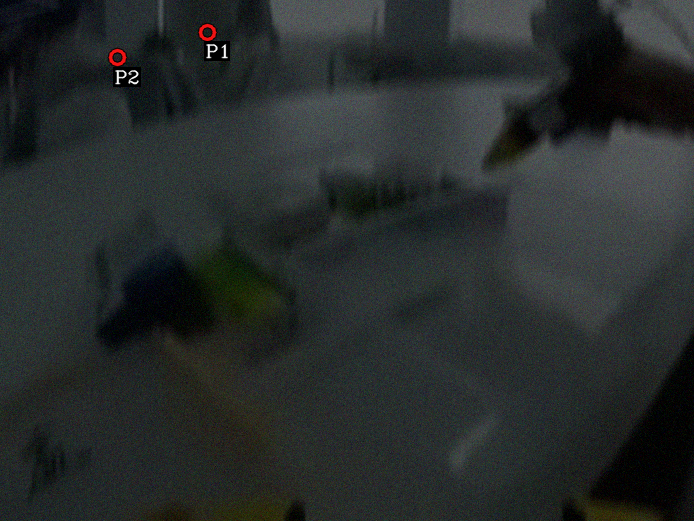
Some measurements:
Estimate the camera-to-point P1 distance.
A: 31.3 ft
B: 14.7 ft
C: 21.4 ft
B
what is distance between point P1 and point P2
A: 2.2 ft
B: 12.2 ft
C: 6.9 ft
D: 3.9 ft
B
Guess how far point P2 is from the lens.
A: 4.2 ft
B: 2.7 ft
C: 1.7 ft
A
